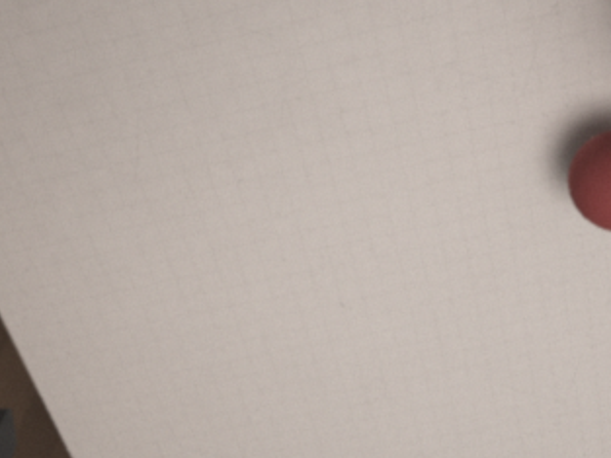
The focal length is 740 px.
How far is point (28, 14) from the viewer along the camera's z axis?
29.2 cm

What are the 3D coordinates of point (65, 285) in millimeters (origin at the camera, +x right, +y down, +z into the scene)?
(-113, 26, 352)

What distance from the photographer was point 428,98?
1.004 ft

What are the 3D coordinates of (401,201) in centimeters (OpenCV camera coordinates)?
(4.3, -1.2, 32.9)

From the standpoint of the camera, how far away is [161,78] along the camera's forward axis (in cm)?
30.4

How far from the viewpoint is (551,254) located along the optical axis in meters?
0.341

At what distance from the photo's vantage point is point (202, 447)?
399 millimetres

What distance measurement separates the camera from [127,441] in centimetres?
39.8

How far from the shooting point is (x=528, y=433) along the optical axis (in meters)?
0.392

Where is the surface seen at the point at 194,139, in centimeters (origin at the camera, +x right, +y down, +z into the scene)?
(-4.8, -3.9, 31.6)

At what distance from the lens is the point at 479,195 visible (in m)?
0.327

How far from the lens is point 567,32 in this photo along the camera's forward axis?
0.957 ft
